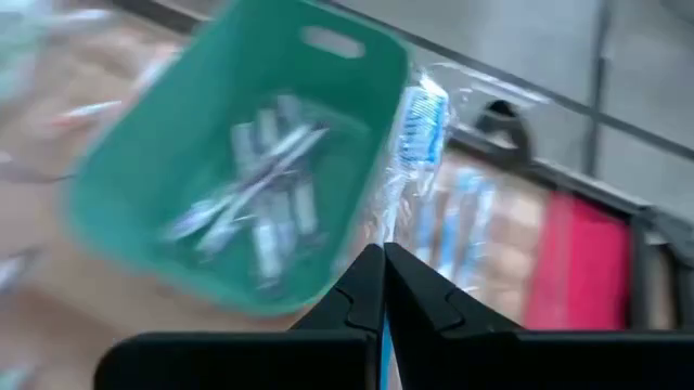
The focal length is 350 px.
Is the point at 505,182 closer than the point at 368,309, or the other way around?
the point at 368,309

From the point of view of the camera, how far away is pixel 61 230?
315 mm

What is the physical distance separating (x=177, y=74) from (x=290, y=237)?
0.558 feet

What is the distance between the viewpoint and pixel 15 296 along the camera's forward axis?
286 mm

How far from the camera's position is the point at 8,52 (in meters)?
0.389

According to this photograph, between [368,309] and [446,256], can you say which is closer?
[368,309]

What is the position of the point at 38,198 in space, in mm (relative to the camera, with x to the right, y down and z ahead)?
(-296, 4, 325)

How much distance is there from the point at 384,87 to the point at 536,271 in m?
0.249

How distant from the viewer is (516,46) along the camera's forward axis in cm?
196.7

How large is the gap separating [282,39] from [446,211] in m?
0.251

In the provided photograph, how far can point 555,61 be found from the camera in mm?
1960

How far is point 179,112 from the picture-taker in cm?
29.9

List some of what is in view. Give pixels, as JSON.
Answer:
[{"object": "blue toothbrush", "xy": [418, 119]}]

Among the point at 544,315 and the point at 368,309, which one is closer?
the point at 368,309

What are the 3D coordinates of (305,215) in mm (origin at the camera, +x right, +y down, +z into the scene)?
(-49, 20, 346)

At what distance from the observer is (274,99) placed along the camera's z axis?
0.400 metres

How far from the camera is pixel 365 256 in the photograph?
9.3cm

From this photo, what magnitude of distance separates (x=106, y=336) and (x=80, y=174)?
0.145 meters
